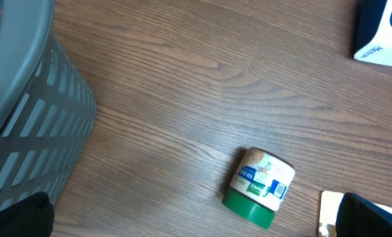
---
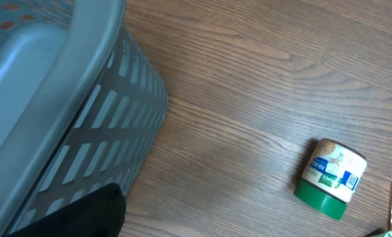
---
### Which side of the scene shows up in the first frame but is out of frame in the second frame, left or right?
right

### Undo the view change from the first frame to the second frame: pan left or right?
right

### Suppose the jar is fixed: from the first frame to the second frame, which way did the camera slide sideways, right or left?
left

